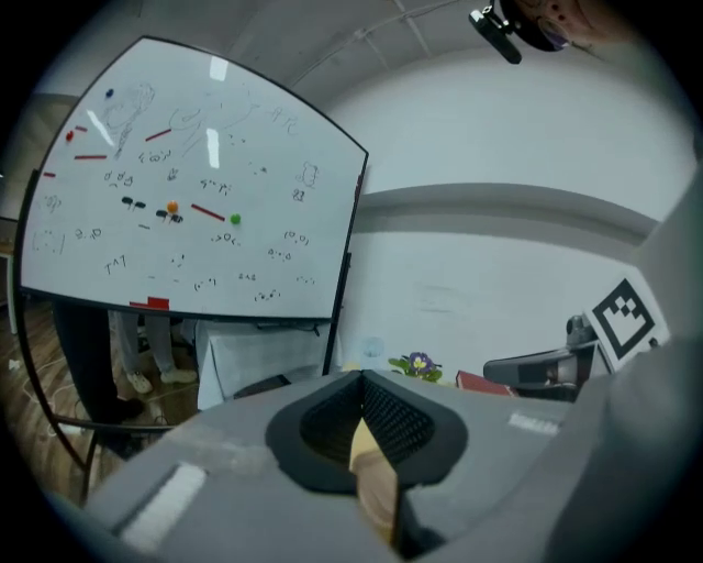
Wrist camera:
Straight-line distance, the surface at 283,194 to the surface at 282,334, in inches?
Approximately 20.6 inches
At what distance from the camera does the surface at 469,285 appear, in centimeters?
Approximately 59.9 centimeters
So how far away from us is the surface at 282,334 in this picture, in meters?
Approximately 0.613 meters
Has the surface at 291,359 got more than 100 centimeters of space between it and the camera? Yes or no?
No
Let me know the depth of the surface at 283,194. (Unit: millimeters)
Approximately 488 millimeters
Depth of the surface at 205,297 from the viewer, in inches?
Approximately 14.5 inches
